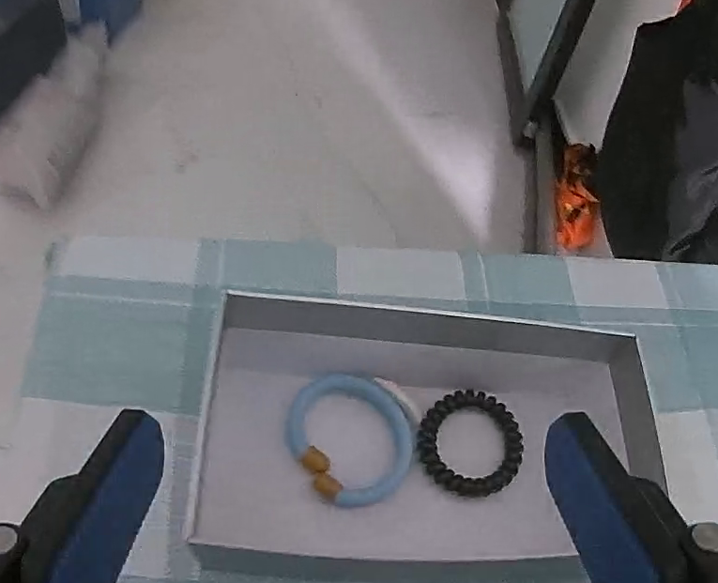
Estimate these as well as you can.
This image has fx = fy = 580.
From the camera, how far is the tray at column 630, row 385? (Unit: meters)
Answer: 0.236 meters
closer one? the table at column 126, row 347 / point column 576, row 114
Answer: The table at column 126, row 347
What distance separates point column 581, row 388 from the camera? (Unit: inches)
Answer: 10.6 inches
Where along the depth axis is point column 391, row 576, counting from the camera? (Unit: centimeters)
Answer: 20.1 centimeters
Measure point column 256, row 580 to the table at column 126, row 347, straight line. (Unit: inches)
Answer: 4.9 inches
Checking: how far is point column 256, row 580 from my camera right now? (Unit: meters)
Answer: 0.210 meters
